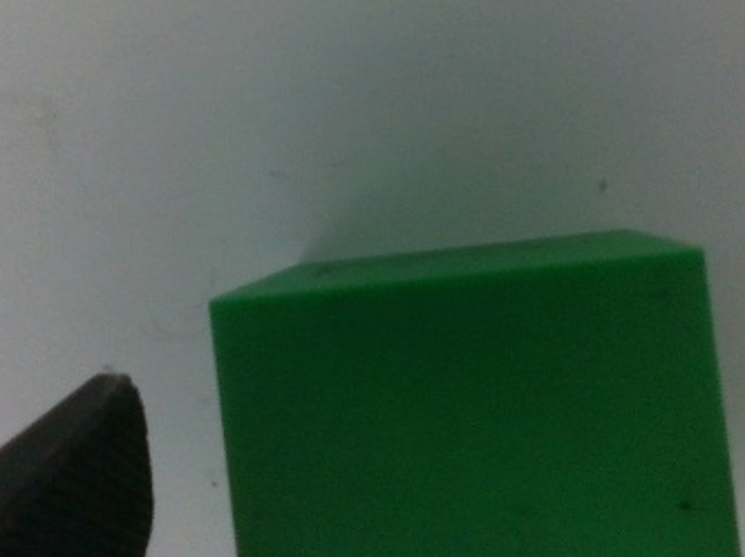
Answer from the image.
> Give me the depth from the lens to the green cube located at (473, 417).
0.106m
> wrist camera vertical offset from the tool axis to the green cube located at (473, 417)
0.012m up
